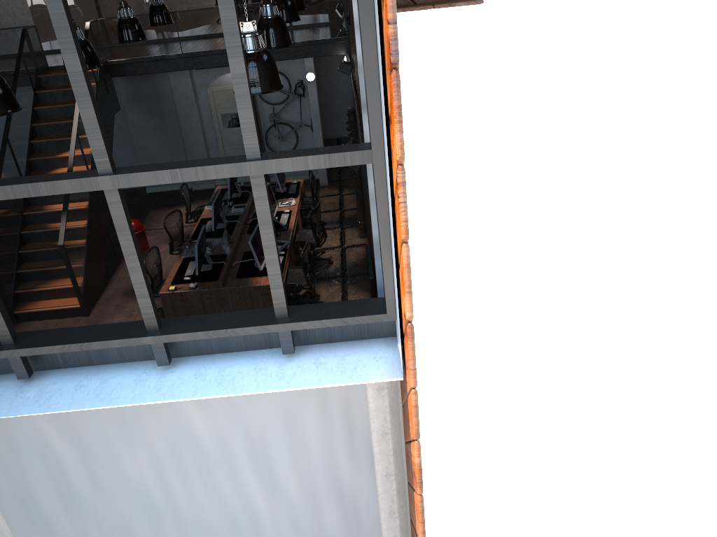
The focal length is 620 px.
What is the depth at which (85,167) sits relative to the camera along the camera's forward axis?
10.3 m

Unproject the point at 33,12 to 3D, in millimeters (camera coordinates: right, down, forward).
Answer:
(-6761, -5331, 12936)

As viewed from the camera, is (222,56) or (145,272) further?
(222,56)

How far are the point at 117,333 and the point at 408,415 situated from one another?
1454 millimetres

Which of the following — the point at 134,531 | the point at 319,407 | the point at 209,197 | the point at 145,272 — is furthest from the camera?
the point at 209,197

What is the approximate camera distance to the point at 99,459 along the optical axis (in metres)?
3.82

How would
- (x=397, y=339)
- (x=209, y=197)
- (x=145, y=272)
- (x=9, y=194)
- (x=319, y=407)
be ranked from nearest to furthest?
(x=9, y=194) < (x=145, y=272) < (x=397, y=339) < (x=319, y=407) < (x=209, y=197)

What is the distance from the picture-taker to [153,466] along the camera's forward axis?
3866 millimetres

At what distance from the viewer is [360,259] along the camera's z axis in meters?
10.7

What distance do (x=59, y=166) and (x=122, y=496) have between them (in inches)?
329

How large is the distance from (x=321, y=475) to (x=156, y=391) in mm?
1443

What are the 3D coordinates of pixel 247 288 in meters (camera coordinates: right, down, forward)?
(-1.56, 0.28, 8.71)

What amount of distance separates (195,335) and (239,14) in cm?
989

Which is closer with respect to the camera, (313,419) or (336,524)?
(313,419)

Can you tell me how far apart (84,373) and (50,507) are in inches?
57.6

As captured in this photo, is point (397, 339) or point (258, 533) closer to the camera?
point (397, 339)

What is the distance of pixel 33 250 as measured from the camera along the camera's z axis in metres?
10.1

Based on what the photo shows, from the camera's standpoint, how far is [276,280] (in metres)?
2.87

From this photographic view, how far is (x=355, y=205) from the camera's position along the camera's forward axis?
12.7m

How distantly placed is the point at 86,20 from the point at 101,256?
18.9ft

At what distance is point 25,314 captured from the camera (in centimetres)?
976

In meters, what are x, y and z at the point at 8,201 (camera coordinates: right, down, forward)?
(-5.60, -1.08, 9.94)

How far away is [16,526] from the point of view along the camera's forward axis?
4075mm
